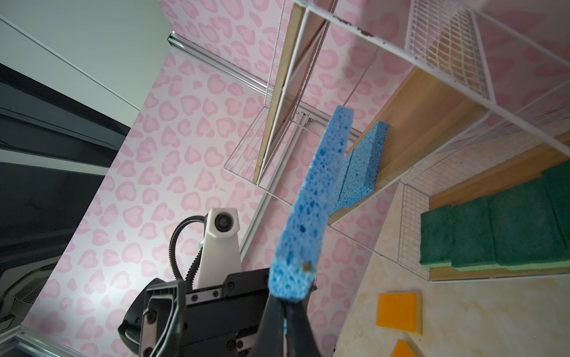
I need the depth offset of the point at [364, 168] relative to the point at [253, 288], please. I need it in centimeters. Digits only.
Answer:
7.3
How much farther than the point at [508, 15] is the point at [346, 41] from the camera in centimeters? Digits only.
Answer:
15.9
Of the point at [248, 287] and the point at [344, 304], which one is farther from the camera?
Answer:
point at [344, 304]
Estimate how far from the lens the point at [416, 253] is. I need it in centimeters. Digits only.
Answer:
48.2
